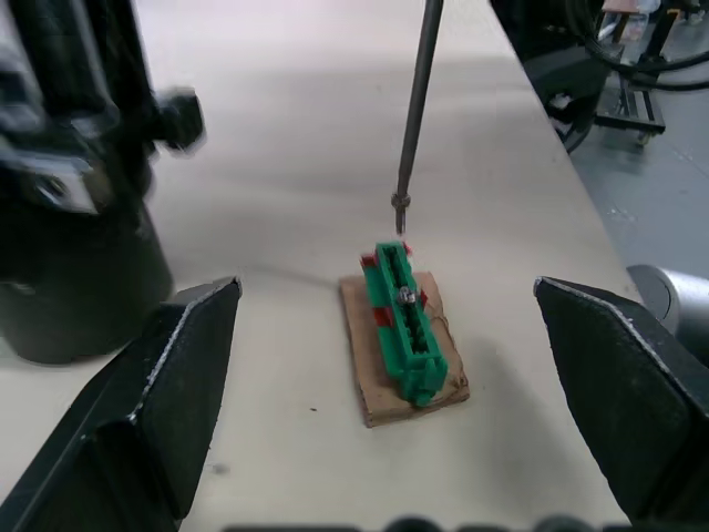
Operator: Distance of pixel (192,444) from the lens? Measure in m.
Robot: Approximately 0.073 metres.
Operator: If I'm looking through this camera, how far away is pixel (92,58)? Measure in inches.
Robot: Around 3.0 inches.
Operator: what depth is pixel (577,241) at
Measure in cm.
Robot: It's roughly 16.0 centimetres from the lens.
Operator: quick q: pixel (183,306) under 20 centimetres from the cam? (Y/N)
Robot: Y.
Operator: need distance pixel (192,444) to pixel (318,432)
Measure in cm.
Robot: ~3.9 centimetres
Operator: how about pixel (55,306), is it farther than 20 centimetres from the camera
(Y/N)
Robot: N.
